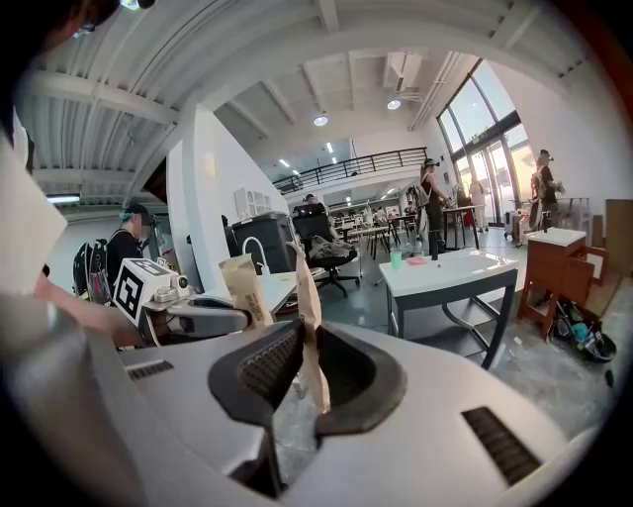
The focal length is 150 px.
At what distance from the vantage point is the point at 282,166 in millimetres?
6717

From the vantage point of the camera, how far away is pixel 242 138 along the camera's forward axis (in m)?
5.390

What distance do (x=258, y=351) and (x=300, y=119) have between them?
7998mm

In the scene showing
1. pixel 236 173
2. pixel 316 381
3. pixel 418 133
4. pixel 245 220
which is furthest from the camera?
pixel 418 133

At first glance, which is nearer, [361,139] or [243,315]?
[243,315]

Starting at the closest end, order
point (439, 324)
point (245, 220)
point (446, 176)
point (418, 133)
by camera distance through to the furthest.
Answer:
1. point (439, 324)
2. point (245, 220)
3. point (446, 176)
4. point (418, 133)

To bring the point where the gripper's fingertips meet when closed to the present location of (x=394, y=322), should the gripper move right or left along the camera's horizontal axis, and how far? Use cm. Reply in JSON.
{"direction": "right", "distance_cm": 51.8}

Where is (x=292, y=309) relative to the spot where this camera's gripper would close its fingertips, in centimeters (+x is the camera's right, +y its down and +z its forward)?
(-22.9, 56.4, 136.8)

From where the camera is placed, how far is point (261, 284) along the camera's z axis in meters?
1.032

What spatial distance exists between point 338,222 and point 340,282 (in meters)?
4.713

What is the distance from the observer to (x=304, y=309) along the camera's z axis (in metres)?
0.105

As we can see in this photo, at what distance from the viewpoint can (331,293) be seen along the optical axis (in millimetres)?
1797

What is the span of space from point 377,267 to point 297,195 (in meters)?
5.532

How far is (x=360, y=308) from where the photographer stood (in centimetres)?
134.1

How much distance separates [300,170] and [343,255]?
22.643 feet

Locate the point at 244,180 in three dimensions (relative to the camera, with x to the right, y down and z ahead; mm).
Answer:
(-1585, -1558, 3023)

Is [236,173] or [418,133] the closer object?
[236,173]

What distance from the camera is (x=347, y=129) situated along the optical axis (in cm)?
551.1

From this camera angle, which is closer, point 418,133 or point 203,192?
point 203,192

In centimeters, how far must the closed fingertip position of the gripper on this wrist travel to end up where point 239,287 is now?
11.2

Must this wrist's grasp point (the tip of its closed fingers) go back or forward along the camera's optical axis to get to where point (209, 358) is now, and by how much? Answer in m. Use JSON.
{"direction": "back", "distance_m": 0.051}

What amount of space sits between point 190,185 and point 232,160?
2.200 metres

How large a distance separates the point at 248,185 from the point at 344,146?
5.423 m

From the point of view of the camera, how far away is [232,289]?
177mm

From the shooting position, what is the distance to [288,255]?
153.3 centimetres

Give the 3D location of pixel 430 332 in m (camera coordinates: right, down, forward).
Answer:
(0.666, 0.475, 0.670)

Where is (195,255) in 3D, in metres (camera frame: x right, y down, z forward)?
(-1.073, 0.056, 1.132)
